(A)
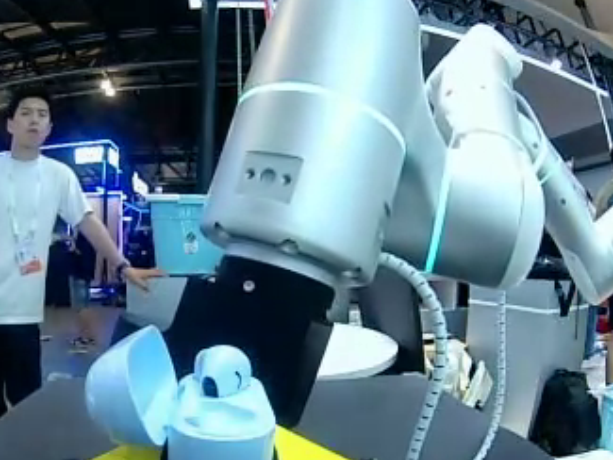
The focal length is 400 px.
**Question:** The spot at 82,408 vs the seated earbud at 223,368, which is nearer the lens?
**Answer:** The seated earbud at 223,368

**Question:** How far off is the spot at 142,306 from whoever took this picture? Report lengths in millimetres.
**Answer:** About 1275 millimetres

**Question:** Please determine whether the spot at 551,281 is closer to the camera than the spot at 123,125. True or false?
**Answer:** True

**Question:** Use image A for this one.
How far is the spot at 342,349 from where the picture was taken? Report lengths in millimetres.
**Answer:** About 985 millimetres

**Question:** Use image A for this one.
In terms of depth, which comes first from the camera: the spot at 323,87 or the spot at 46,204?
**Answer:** The spot at 323,87

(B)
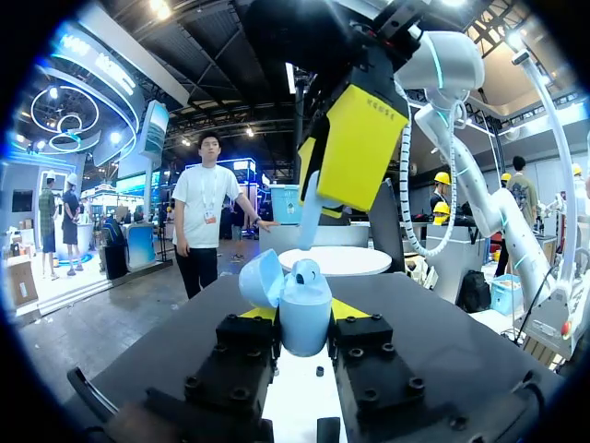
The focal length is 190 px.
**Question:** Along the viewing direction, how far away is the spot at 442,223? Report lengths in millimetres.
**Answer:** About 1739 millimetres

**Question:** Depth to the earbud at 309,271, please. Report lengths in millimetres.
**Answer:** About 99 millimetres

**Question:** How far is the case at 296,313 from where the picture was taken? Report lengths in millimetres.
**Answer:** About 85 millimetres

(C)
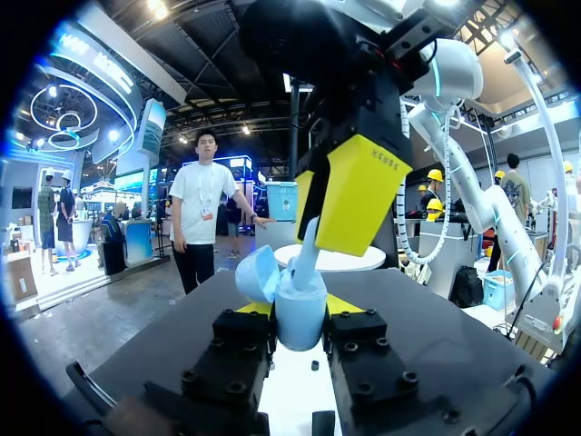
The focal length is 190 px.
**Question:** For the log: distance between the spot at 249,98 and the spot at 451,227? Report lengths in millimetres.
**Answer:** About 5806 millimetres

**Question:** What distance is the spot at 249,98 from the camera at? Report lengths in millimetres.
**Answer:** About 4712 millimetres

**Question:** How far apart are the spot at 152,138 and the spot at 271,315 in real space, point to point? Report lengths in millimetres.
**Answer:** About 3566 millimetres

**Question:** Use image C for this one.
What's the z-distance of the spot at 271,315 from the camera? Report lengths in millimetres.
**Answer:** About 90 millimetres

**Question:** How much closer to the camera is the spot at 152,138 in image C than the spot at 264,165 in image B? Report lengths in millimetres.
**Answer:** 3612 millimetres

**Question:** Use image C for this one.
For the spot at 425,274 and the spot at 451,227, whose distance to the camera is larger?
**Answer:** The spot at 451,227

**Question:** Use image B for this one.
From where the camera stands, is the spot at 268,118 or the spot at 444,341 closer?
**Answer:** The spot at 444,341

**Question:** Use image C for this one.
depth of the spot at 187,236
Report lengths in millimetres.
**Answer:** About 1092 millimetres

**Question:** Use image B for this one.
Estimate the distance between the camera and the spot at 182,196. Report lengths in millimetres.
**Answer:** About 1052 millimetres

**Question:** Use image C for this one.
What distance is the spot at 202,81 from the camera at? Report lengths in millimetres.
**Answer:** About 3614 millimetres

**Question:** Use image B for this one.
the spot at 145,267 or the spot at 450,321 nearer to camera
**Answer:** The spot at 450,321

